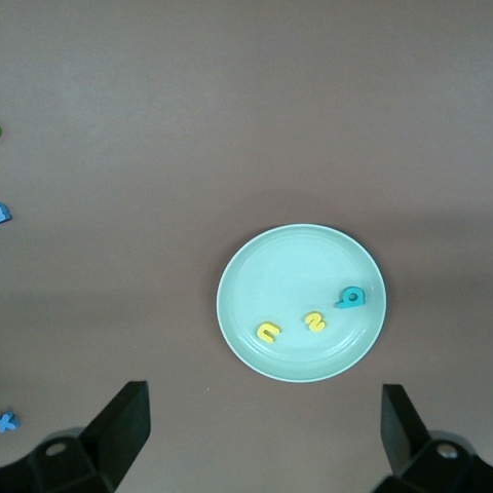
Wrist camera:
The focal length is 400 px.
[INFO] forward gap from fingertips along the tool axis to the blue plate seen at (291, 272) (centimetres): 31.3
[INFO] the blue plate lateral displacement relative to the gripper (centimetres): 0.9 to the right
